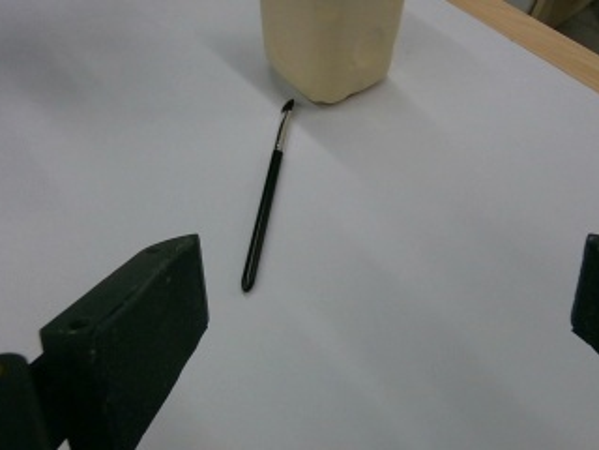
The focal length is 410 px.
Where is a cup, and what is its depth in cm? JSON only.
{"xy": [332, 47], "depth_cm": 26.4}
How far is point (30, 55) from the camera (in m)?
0.311
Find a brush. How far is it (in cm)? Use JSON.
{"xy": [266, 201], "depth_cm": 25.6}
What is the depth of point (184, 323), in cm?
8.1
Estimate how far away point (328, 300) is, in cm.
22.8
